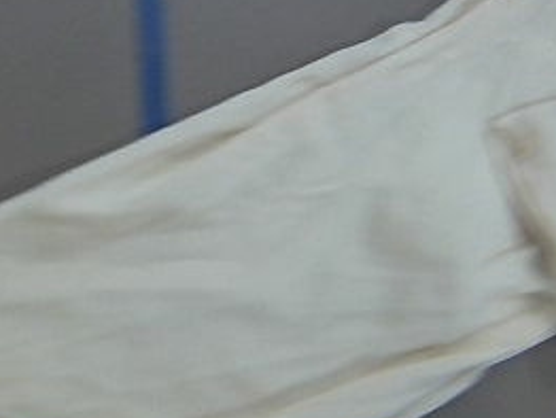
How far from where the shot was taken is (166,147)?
1.008ft

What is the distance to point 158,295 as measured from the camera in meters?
0.301

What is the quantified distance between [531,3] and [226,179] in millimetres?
155

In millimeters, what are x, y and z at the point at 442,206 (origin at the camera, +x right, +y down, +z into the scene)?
(58, -1, 359)

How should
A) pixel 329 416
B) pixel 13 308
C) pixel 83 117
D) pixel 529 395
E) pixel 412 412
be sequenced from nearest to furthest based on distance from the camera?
pixel 13 308, pixel 83 117, pixel 329 416, pixel 412 412, pixel 529 395

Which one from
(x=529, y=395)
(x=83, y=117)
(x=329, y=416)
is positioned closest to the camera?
(x=83, y=117)

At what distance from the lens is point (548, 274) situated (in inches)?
14.94

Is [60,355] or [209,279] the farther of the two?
[209,279]

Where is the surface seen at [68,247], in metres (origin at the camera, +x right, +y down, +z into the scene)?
(-0.061, 0.011, 0.287)

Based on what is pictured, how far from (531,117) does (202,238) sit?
148 mm

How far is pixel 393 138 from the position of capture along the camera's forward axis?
35.2cm

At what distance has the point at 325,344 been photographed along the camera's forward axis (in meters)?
0.329

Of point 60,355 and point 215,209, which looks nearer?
point 60,355

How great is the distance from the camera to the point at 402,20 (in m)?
0.364

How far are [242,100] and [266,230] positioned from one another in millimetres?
43

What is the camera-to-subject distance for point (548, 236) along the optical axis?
1.252 feet

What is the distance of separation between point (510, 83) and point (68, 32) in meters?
0.174

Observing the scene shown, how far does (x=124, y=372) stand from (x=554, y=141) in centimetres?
19.4

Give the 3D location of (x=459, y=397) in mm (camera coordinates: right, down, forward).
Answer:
(61, 64, 356)

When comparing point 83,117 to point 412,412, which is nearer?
point 83,117

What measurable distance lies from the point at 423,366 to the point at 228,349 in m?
0.072

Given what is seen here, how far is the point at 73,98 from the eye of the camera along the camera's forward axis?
29.7cm

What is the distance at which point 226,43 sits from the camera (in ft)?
1.072
